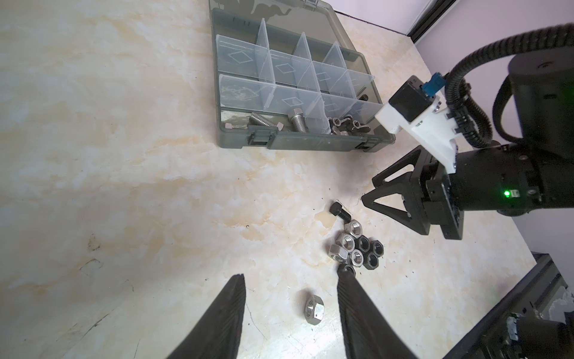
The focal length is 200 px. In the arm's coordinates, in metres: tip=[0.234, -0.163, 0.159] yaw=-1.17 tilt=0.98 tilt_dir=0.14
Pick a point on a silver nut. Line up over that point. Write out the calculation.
Silver nut: pixel (314, 304)
Going straight down, the gripper lands at: (236, 283)
Gap right in the picture ≈ 0.085 m
Gap up in the picture ≈ -0.021 m
Picture right, in the arm's axes = (cos(yaw), sin(yaw)) = (cos(-1.17), sin(-1.17)) = (0.390, -0.921)
Picture up, in the arm's axes = (-sin(yaw), cos(yaw)) = (0.921, 0.390)
Move = gap right × picture right + gap up × picture up = 0.085 × (0.390, -0.921) + (-0.021) × (0.921, 0.390) = (0.014, -0.086) m
New position = tip + move = (0.234, -0.163) + (0.014, -0.086) = (0.248, -0.249) m
Length of the move = √(0.014² + (-0.086)²) = 0.087 m
Lined up already (within 0.02 m)? 0.087 ≥ 0.02, so no
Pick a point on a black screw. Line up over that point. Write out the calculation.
Black screw: pixel (335, 210)
Going straight down, the gripper lands at: (236, 283)
Gap right in the picture ≈ 0.130 m
Gap up in the picture ≈ 0.087 m
Picture right, in the arm's axes = (cos(yaw), sin(yaw)) = (cos(-1.17), sin(-1.17)) = (0.390, -0.921)
Picture up, in the arm's axes = (-sin(yaw), cos(yaw)) = (0.921, 0.390)
Move = gap right × picture right + gap up × picture up = 0.130 × (0.390, -0.921) + 0.087 × (0.921, 0.390) = (0.131, -0.086) m
New position = tip + move = (0.234, -0.163) + (0.131, -0.086) = (0.365, -0.249) m
Length of the move = √(0.131² + (-0.086)²) = 0.157 m
Lined up already (within 0.02 m)? 0.157 ≥ 0.02, so no
